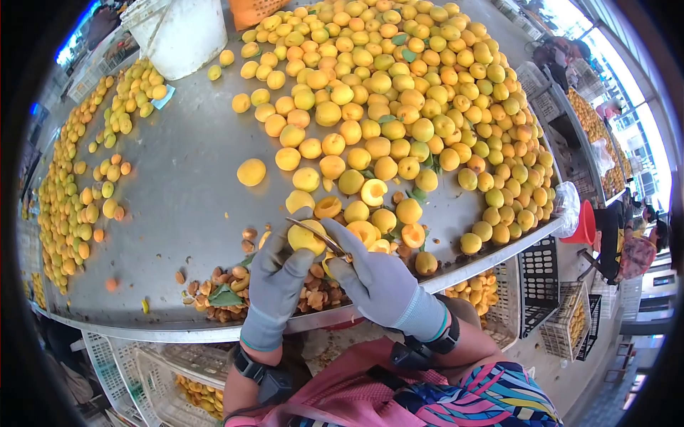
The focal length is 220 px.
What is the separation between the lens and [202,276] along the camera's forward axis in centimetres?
33.1

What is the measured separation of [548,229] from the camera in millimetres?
426

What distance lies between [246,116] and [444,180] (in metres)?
0.46

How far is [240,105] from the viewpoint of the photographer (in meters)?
0.37

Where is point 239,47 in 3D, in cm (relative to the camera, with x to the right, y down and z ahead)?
(-32.1, -49.6, 41.5)

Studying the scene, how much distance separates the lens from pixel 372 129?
0.40 m

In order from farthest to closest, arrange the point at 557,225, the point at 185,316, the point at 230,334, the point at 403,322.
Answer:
the point at 557,225, the point at 185,316, the point at 230,334, the point at 403,322

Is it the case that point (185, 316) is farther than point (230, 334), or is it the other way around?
point (185, 316)

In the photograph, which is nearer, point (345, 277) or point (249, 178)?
point (345, 277)

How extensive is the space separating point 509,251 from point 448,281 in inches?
7.22

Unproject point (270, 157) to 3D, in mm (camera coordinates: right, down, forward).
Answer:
(-158, -124, 396)

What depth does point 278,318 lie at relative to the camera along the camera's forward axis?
0.23 metres

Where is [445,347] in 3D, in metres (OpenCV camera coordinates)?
(0.120, 0.162, 0.228)

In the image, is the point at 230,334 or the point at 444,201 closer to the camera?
the point at 230,334

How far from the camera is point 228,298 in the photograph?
0.31 metres

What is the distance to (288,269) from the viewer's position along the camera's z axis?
224 mm

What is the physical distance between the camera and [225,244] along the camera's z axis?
1.164ft

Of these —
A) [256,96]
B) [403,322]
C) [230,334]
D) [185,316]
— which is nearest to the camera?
[403,322]

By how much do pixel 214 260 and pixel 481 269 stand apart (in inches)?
19.87

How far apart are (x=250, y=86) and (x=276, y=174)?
0.25m

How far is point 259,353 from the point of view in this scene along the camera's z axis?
0.22 meters

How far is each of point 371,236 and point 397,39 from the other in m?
0.48

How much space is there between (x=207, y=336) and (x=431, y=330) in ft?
1.13
